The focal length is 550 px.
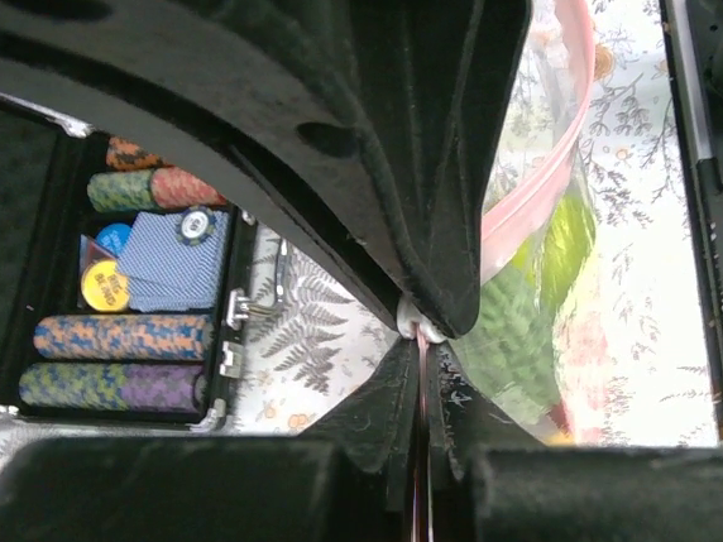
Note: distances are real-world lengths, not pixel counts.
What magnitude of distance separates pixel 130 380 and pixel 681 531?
1.634ft

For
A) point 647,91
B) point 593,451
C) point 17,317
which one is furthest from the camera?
point 17,317

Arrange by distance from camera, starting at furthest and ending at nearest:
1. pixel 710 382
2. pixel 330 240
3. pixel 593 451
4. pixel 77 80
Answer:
pixel 710 382 > pixel 330 240 > pixel 77 80 > pixel 593 451

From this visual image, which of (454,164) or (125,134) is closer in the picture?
(125,134)

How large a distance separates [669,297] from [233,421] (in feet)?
1.22

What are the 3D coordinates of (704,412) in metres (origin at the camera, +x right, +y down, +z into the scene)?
(0.245, 0.101, 0.357)

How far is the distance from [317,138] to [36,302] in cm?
56.4

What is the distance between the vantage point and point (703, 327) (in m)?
0.37

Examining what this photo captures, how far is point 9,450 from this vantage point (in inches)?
21.82

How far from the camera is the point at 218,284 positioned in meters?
0.50

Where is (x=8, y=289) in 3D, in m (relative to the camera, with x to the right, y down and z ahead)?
(-0.328, 0.018, 0.552)

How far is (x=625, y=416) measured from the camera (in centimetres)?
37.4

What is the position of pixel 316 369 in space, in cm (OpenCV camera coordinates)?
(-3.6, 8.4, 47.0)

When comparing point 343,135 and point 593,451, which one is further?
point 343,135

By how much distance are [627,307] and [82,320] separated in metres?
0.47

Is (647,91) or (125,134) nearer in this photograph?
(125,134)

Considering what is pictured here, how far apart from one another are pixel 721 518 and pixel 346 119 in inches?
2.16

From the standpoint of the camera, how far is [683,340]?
0.38 metres

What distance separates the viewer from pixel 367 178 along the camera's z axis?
7.9 cm

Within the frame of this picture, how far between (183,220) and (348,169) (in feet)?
1.58

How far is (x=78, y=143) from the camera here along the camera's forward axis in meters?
0.60

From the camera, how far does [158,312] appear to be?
517 millimetres

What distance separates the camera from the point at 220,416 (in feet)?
1.51
